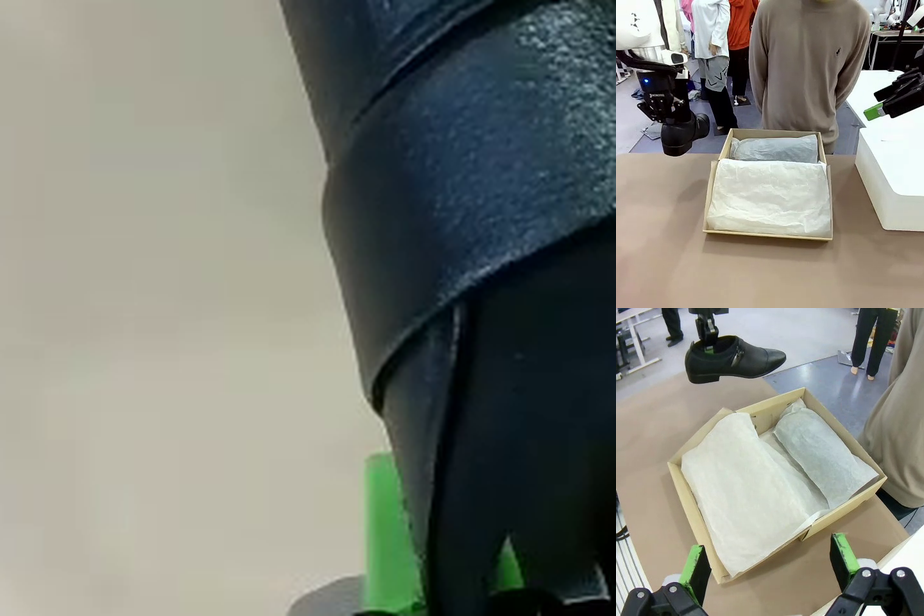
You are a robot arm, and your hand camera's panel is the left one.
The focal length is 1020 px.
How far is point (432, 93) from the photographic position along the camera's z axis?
95 mm

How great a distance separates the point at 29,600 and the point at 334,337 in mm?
208

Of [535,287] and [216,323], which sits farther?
[216,323]

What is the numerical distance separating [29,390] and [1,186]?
0.297 ft

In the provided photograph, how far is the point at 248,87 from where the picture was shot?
1.134 ft

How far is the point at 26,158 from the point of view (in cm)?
35.6

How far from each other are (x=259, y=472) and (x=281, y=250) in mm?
106

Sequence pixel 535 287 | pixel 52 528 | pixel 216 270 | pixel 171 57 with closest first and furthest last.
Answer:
pixel 535 287 < pixel 171 57 < pixel 216 270 < pixel 52 528

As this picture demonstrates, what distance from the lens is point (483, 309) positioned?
0.294ft

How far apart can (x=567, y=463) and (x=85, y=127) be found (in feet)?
0.944

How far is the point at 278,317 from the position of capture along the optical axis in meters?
0.393

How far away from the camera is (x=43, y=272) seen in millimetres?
380

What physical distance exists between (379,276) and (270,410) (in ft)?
1.042

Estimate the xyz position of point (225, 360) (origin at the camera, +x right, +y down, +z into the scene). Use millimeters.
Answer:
(-33, 21, 402)

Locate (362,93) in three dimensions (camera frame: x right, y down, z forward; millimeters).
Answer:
(6, -22, 102)

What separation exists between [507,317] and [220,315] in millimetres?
306

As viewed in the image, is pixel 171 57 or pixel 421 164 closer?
pixel 421 164

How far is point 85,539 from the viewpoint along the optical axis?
44.8 cm

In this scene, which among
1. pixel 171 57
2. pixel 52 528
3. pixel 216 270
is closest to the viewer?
pixel 171 57

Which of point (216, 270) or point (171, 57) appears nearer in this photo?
point (171, 57)

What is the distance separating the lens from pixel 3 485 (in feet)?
1.416

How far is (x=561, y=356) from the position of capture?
90mm

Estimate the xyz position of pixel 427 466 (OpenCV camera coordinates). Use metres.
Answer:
(0.011, 0.015, 0.098)
